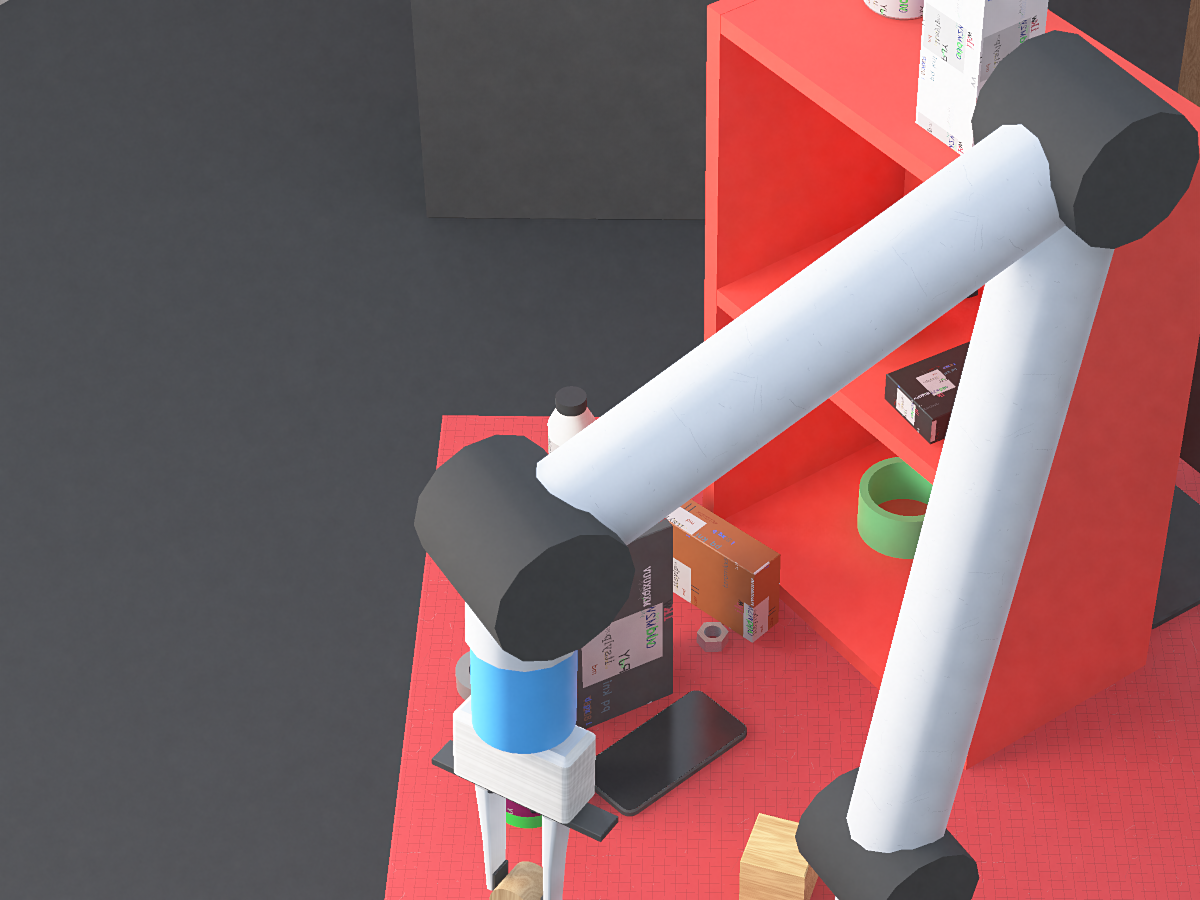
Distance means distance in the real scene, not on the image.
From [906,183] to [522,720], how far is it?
94.7cm

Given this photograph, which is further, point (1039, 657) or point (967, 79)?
point (1039, 657)

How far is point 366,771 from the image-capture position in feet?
11.511

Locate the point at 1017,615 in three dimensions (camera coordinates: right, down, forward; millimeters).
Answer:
(355, 141, 2348)

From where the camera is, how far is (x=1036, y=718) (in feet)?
8.094

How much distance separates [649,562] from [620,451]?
0.714 m

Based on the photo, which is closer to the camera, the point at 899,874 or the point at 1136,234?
the point at 1136,234

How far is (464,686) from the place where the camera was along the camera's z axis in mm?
2504

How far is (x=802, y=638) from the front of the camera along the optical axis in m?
2.567

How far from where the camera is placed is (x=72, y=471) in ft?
12.938

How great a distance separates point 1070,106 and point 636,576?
80.9 centimetres

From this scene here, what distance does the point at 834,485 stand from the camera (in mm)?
2697

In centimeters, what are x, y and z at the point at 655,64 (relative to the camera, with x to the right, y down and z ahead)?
(8.4, -58.1, 416.3)

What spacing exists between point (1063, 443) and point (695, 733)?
451mm

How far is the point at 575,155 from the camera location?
428.0 cm

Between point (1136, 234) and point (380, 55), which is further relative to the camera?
point (380, 55)

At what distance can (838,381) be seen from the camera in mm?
1707
